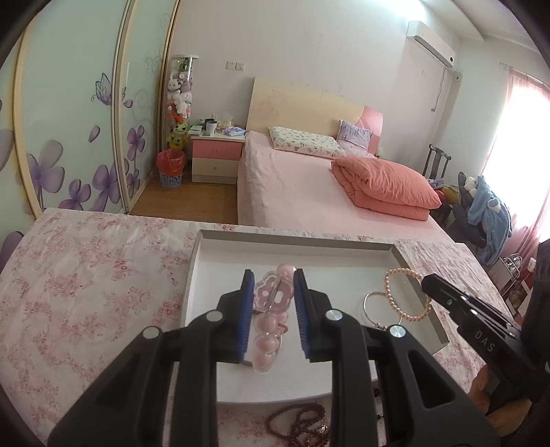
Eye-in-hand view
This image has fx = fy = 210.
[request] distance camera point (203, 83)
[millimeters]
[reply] Roughly 1590mm.
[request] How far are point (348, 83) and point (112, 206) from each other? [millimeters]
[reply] Looks like 2396mm.
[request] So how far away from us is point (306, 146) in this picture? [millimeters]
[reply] 1632mm from the camera.
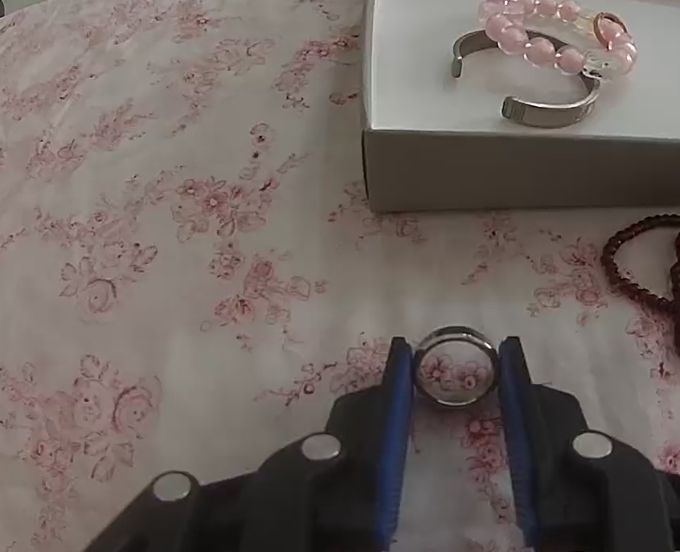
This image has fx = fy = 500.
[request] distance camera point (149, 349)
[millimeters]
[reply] Roughly 142mm.
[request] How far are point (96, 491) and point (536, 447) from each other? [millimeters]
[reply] Looks like 117mm.
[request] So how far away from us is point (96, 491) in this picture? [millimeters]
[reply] 119mm from the camera.
